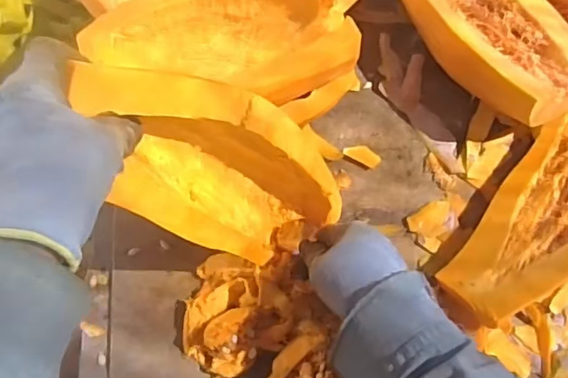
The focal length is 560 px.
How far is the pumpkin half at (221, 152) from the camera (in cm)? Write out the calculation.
Edge pixels: (73, 108), (339, 192)
True size ≈ 21.4 cm
Size in pixels = sqrt((339 - 73)^2 + (192 - 108)^2) = 279 px
Distance = focal length * true size / size in pixels = 560 * 21.4 / 279 = 43.0 cm
